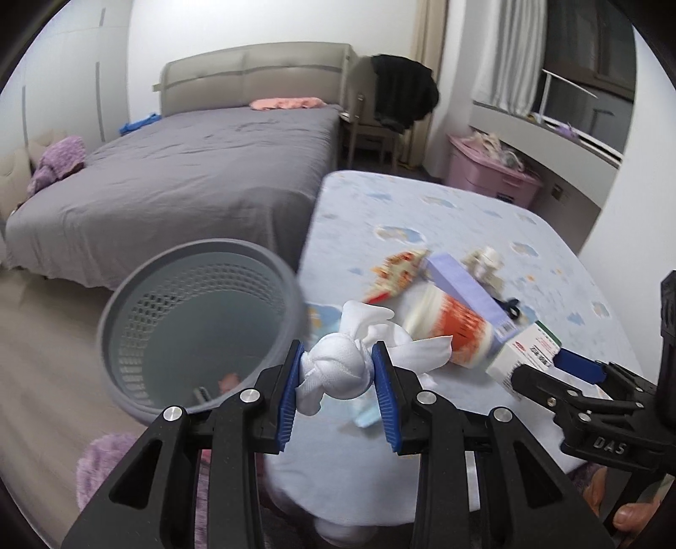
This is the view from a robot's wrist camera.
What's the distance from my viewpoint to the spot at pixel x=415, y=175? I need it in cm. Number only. 187.9
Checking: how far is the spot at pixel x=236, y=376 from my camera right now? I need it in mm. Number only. 434
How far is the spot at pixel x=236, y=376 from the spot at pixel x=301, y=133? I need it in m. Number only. 0.827
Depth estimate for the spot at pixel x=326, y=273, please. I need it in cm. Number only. 33.6
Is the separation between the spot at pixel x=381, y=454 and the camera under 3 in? No.
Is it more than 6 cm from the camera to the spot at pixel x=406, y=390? Yes.
